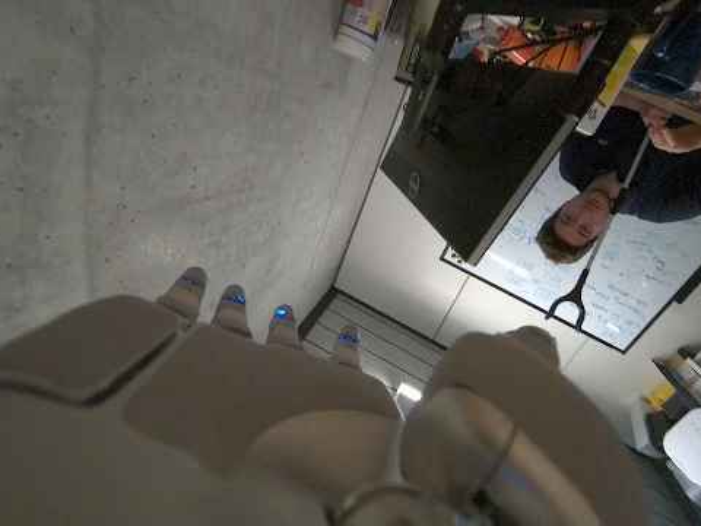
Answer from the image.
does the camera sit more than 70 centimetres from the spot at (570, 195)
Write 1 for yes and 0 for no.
1
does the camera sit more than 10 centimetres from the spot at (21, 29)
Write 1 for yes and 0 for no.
1
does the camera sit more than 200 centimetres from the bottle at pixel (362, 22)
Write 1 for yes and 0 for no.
0
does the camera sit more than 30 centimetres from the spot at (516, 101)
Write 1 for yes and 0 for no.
1
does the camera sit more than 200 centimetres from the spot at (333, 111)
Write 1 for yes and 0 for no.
0
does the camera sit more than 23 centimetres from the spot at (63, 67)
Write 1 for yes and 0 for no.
1
